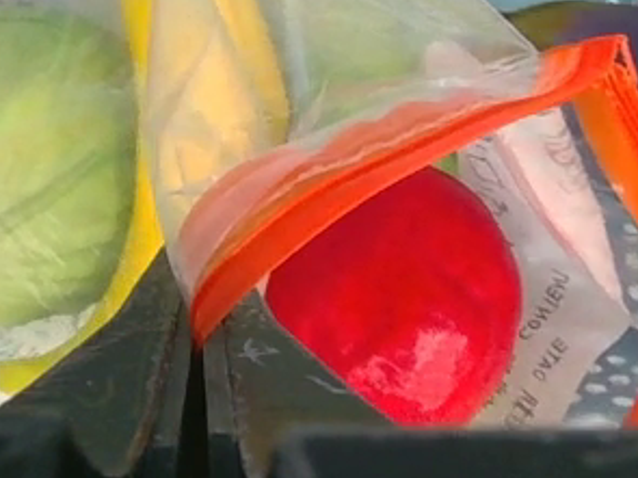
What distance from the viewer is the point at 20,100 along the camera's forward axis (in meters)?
0.261

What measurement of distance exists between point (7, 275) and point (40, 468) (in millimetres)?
241

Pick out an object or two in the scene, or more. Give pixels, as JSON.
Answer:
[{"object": "bag", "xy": [329, 29]}, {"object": "orange-red zipper strip", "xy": [416, 148]}]

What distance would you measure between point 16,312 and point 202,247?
0.172m

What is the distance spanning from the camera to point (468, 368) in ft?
0.687

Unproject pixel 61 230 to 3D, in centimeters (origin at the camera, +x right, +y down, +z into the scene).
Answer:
(-7.3, -0.2, 25.7)

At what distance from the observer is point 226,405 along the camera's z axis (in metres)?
0.085

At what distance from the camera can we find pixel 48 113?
0.848 feet

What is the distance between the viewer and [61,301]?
0.266 metres

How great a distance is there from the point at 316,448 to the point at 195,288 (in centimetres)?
8.0

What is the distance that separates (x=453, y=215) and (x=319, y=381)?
4.65 inches

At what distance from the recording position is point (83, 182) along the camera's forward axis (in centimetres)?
25.4

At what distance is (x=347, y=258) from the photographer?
204mm

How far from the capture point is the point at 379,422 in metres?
0.083

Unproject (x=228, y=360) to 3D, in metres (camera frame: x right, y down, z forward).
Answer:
(-0.010, 0.012, 0.098)
